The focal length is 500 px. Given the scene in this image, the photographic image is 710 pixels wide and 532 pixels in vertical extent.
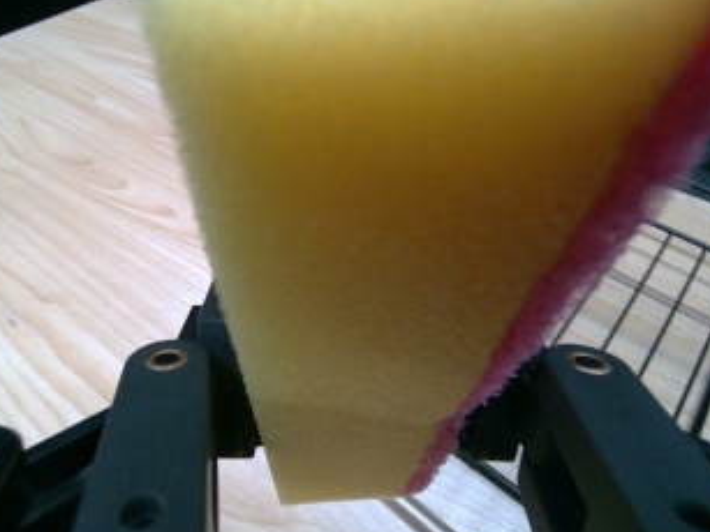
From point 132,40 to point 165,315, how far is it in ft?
1.179

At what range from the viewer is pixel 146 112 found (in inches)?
15.98

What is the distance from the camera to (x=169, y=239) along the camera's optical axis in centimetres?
31.1

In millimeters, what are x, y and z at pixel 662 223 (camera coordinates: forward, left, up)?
(349, -201, 28)

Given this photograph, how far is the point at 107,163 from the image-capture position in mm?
359

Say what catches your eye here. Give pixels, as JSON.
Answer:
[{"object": "yellow sponge", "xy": [419, 218]}]

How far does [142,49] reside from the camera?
1.564 ft

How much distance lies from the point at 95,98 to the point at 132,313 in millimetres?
247

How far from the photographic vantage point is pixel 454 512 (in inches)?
8.56

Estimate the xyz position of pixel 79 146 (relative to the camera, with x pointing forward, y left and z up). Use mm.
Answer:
(370, 213, 93)

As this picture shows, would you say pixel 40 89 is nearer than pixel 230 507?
No

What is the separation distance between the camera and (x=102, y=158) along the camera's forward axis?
36.1 centimetres

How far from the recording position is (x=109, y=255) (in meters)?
0.299

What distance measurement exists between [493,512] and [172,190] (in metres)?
0.273

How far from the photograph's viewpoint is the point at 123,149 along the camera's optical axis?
1.213ft

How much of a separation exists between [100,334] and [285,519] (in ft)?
0.456

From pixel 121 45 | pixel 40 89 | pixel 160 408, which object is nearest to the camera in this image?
pixel 160 408

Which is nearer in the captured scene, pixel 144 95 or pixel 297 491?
pixel 297 491
